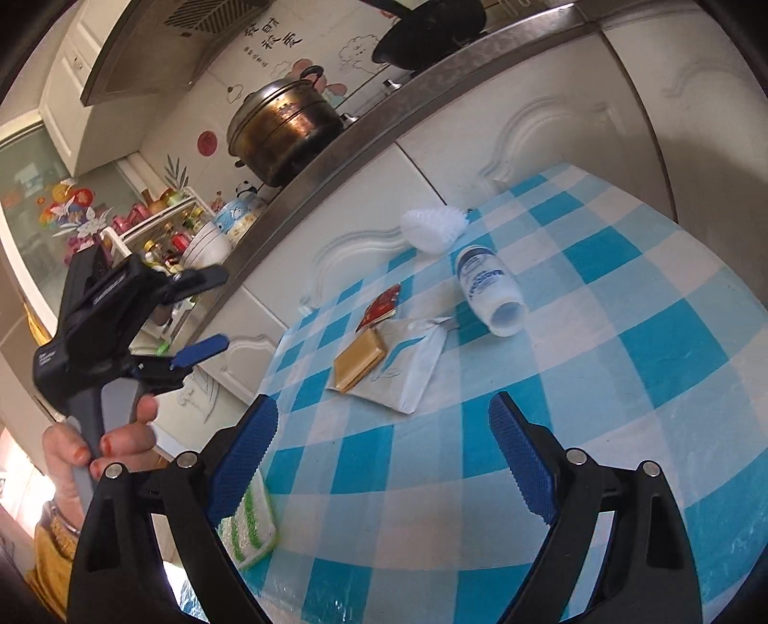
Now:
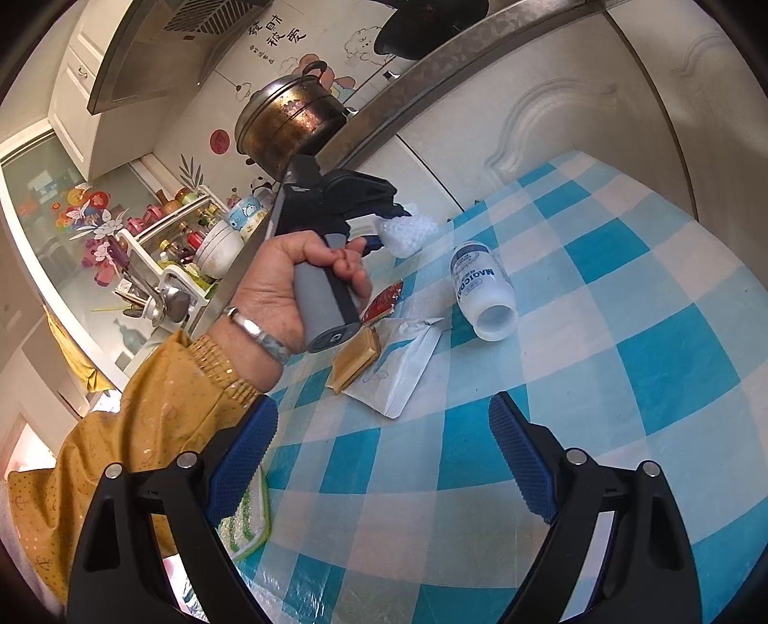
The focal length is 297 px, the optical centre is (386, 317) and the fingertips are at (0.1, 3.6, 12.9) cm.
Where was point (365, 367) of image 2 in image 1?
[371, 366]
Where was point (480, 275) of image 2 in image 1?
[491, 275]
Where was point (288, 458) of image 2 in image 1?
[289, 462]
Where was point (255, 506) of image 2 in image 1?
[260, 512]
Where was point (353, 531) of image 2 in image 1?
[376, 529]
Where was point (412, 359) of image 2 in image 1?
[423, 356]
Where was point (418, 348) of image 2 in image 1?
[428, 345]
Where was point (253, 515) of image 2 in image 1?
[259, 521]
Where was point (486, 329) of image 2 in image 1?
[500, 325]
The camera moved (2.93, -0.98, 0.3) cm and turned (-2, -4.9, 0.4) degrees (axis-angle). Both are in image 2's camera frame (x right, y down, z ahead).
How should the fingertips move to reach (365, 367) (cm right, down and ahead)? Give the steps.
Match in image 1: (371, 366)
Lens distortion: small
Corrected for the turn = (371, 366) rotated by (2, 4.9, -0.4) degrees = (397, 355)
Shift in x = 397 − 365 = 32 px
Pixels from centre = 397 − 386 = 11 px
Depth = (focal length × move right − pixels from centre × move ahead) / shift = (297 × 2.93 − 11 × 0.3) / 32 = (870.21 − 3.3) / 32 = 866.91 / 32 = 27.1 cm
Right of the camera = (x − centre x) × depth / focal length = (365 − 386) × 27.1 / 297 = -1.9 cm
Down from the camera = (y − centre y) × depth / focal length = (367 − 317) × 27.1 / 297 = 4.6 cm
From the fingertips = (right, down, depth) − fingertips = (-1.9, 4.6, 27.1) − (0.1, 3.6, 12.9) = (-2.0, 1.0, 14.2) cm
Between the fingers? no
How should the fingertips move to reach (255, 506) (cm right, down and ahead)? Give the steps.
Match in image 1: (260, 512)
Lens distortion: too large to triangulate
Depth by eye ≈ 21.2 cm
Right of the camera ≈ -12.1 cm
Down from the camera ≈ 17.4 cm
From the fingertips = (right, down, depth) − fingertips = (-12.1, 17.4, 21.2) − (0.1, 3.6, 12.9) = (-12.2, 13.8, 8.3) cm
Between the fingers? no
